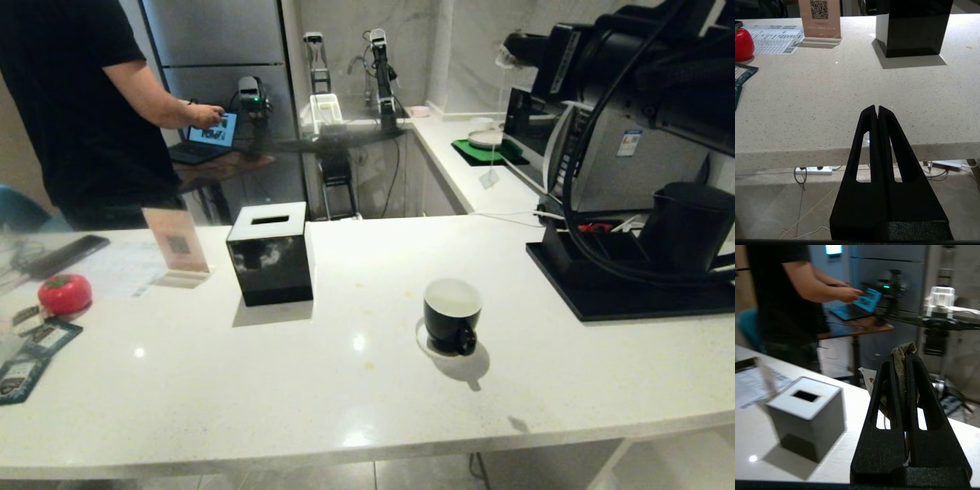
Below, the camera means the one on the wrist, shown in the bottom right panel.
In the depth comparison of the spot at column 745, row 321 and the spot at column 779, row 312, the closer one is the spot at column 779, row 312.
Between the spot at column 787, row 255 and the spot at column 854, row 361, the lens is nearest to the spot at column 787, row 255.
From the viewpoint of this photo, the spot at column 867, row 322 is 5.3 ft away.
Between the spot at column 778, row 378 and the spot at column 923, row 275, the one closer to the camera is the spot at column 778, row 378.
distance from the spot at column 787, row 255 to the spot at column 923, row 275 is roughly 3.9 ft
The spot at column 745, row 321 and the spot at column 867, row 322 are 3.1 ft apart.
